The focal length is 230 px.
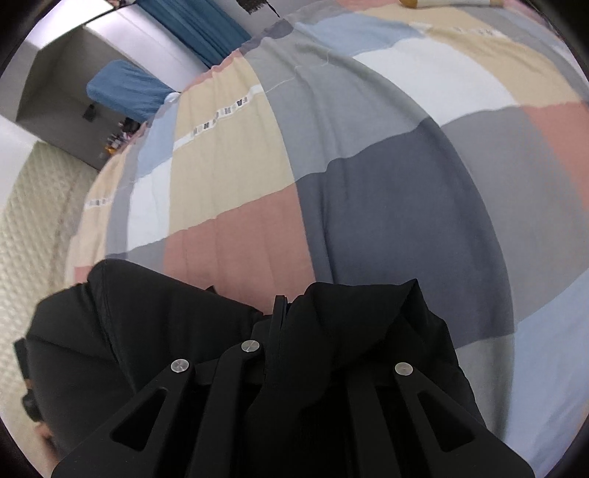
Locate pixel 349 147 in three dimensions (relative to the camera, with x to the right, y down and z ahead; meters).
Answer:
(0.050, -0.086, 0.182)

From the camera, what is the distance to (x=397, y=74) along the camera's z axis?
173 millimetres

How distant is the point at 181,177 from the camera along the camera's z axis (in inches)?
13.03

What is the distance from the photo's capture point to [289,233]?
20.0 cm

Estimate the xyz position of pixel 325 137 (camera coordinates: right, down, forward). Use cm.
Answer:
(3.1, -10.4, 20.0)

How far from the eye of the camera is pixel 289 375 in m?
0.07

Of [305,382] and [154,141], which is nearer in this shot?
[305,382]

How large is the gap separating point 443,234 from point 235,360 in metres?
0.14

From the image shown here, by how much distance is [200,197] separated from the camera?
0.29 meters

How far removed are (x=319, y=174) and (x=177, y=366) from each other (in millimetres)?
180

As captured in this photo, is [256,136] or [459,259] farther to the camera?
[256,136]

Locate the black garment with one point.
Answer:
(154,330)

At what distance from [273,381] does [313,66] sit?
0.34m

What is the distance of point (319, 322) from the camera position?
0.09m

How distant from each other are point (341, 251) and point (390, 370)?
0.10m

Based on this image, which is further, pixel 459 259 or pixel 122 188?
pixel 122 188

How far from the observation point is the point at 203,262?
9.98 inches

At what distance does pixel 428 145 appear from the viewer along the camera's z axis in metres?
0.14
